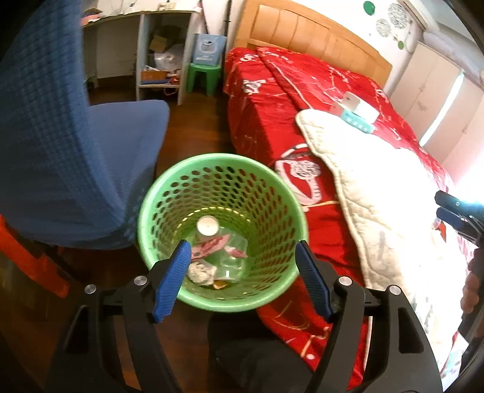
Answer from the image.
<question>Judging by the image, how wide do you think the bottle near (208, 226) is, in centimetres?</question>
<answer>Something like 5.4 centimetres.</answer>
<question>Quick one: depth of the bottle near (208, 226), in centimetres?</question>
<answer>It's roughly 43.2 centimetres from the lens.</answer>
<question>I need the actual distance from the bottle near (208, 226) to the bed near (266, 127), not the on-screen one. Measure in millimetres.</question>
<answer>Roughly 310 millimetres in a straight line.</answer>
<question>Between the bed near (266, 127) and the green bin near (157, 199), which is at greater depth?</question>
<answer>The more distant is the bed.</answer>
